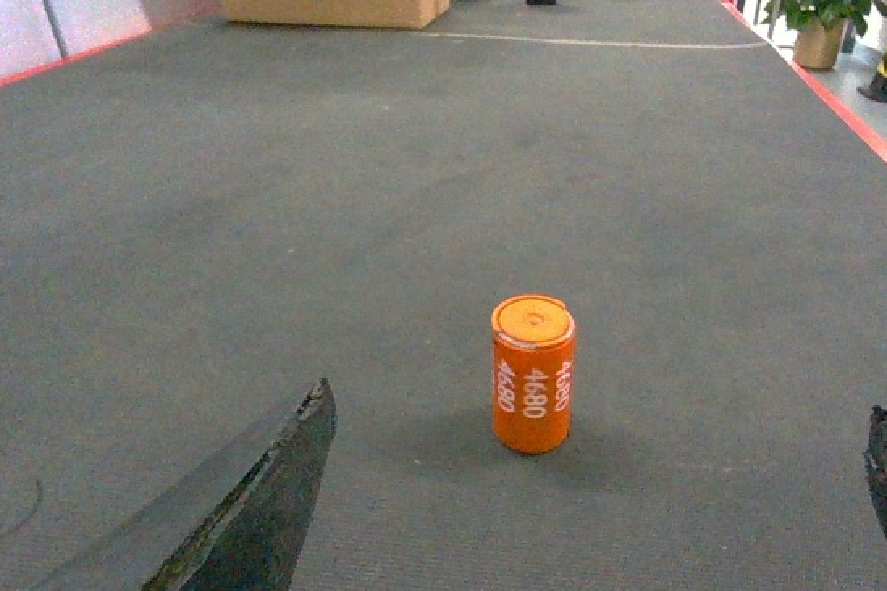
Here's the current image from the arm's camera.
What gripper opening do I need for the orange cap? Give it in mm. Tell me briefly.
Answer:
Somewhere near 42 millimetres.
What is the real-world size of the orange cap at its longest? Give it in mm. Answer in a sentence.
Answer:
I'd guess 91 millimetres.
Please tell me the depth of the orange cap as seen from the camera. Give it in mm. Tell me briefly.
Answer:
Roughly 336 millimetres from the viewpoint.
